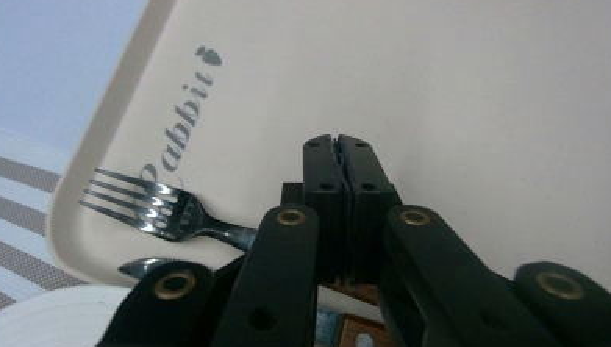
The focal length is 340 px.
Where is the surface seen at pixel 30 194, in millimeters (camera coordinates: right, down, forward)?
(-161, 12, 200)

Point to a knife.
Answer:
(139, 266)

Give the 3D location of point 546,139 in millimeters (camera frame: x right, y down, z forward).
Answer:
(88, -12, 122)

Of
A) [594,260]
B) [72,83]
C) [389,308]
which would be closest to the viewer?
[389,308]

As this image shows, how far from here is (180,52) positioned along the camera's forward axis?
0.195 meters

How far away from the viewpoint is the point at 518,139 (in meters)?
0.125

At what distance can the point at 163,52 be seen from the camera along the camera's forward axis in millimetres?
199

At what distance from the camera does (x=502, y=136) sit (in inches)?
5.00

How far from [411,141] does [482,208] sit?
37mm

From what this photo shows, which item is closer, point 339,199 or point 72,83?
point 339,199

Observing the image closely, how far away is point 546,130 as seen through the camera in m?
0.123

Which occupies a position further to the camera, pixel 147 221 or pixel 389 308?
pixel 147 221

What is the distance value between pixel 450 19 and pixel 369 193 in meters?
0.113

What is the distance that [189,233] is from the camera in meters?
0.152

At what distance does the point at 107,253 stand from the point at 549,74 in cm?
20.8

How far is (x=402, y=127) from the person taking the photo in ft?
0.461

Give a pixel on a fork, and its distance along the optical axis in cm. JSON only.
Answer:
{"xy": [147, 205], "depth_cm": 16.5}

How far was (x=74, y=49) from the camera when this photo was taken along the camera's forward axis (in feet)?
0.763

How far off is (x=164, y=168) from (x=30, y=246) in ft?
0.302
